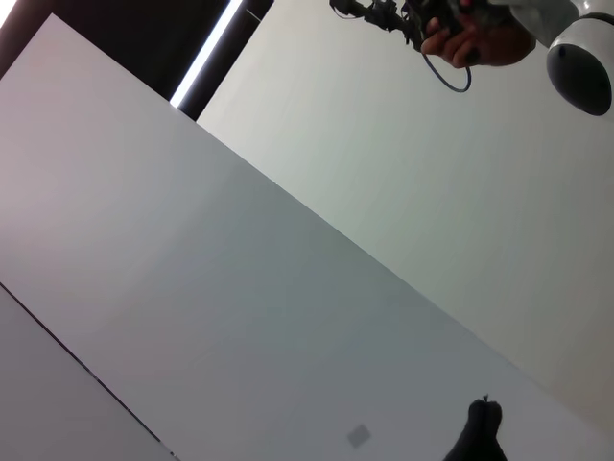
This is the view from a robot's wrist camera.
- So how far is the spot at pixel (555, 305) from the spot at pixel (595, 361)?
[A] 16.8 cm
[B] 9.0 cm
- A
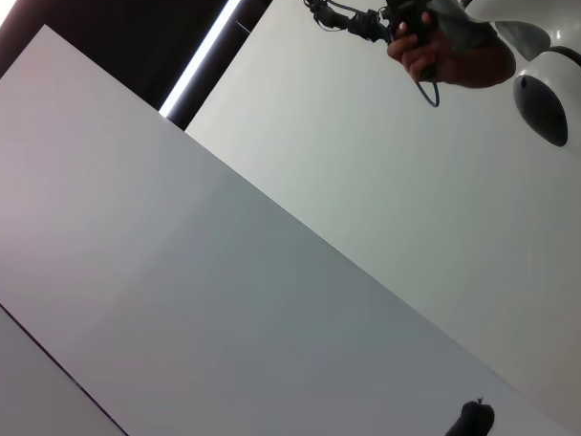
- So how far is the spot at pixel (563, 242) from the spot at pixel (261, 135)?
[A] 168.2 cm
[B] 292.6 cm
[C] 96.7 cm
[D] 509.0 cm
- C
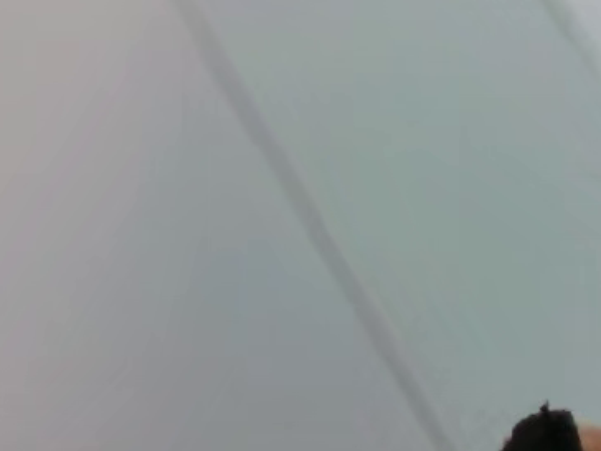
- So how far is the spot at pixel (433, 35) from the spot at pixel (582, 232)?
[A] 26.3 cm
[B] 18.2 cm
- B
